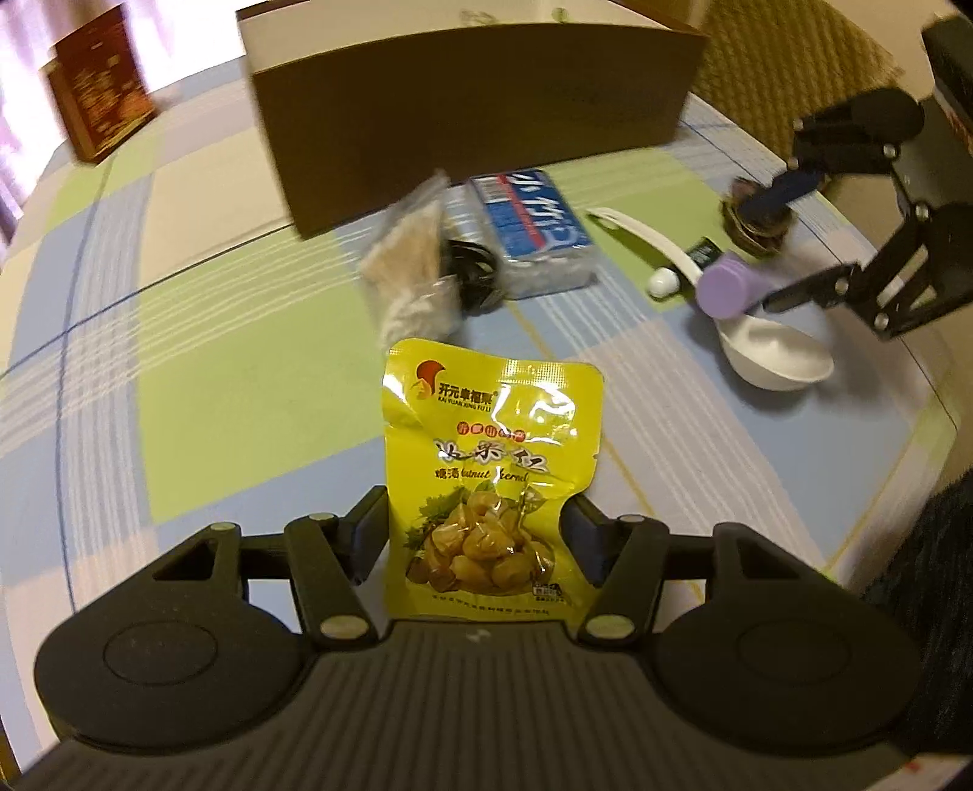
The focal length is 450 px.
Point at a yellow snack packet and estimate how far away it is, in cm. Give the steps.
Position in the image: (491, 443)
Edges: (386, 479), (586, 487)
Apparent size = sqrt((586 - 386)^2 + (487 - 479)^2) = 200 px
Physical size ≈ 6.8 cm
Distance = focal length * physical size / apparent size = 450 * 6.8 / 200 = 15.3 cm
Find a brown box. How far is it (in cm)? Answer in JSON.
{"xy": [370, 100], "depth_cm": 20.6}
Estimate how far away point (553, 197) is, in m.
0.247
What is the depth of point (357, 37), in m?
0.346
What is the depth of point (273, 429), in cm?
20.1
